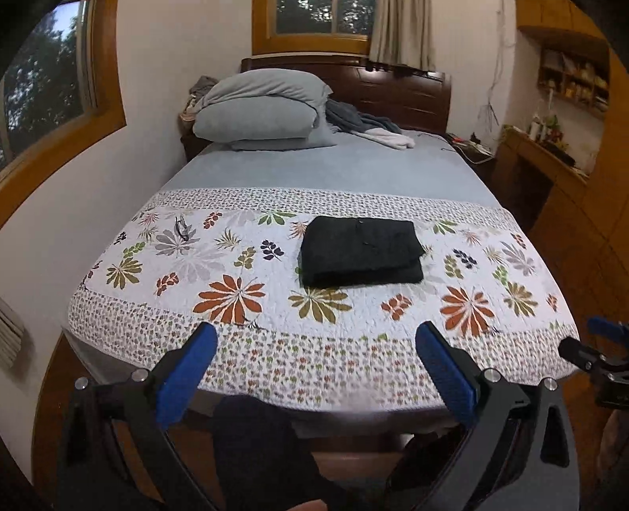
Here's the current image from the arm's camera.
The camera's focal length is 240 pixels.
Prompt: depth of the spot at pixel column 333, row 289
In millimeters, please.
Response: 608 millimeters

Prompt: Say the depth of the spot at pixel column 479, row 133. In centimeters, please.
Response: 178.6 centimeters

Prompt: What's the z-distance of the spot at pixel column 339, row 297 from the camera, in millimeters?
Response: 587 millimeters

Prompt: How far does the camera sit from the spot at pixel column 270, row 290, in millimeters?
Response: 601 millimeters

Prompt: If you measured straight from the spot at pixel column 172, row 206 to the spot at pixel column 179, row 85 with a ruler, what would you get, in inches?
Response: 61.2 inches

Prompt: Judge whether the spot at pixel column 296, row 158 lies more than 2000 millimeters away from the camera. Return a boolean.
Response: False

